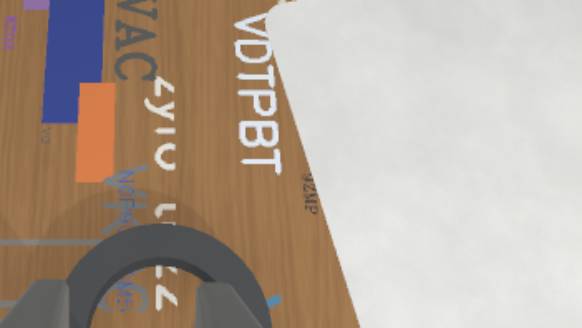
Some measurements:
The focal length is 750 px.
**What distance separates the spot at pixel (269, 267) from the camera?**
About 16.9 inches

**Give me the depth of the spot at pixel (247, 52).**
About 18.5 inches

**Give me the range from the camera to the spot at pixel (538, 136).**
About 19.1 inches

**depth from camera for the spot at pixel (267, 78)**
About 18.3 inches

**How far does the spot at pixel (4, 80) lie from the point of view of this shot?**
About 17.1 inches

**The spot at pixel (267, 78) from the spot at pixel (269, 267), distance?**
About 4.5 inches

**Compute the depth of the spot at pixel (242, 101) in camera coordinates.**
About 18.0 inches

